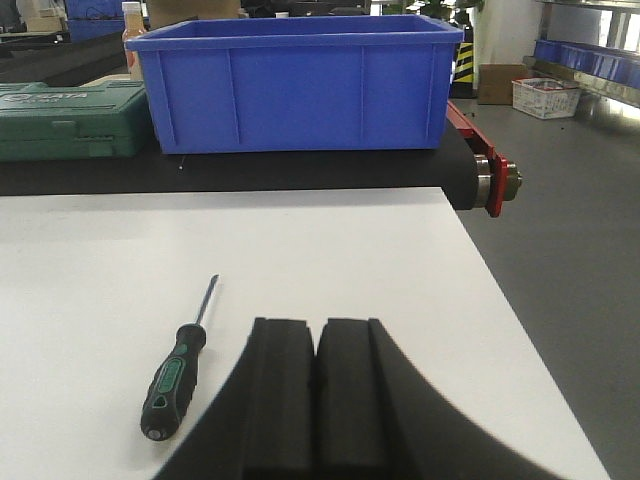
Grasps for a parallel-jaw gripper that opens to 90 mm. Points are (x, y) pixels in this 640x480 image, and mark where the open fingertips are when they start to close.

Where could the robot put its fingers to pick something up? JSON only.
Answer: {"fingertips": [[128, 396], [229, 377]]}

